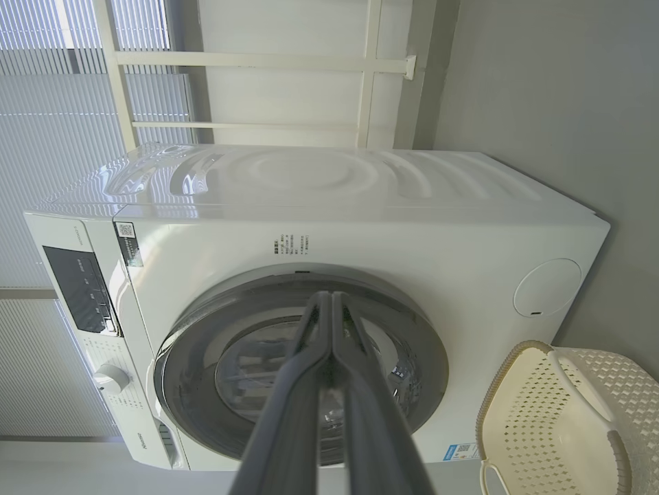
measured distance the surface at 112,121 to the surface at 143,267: 958mm
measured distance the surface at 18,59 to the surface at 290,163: 1116mm
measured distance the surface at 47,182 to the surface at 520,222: 1526mm
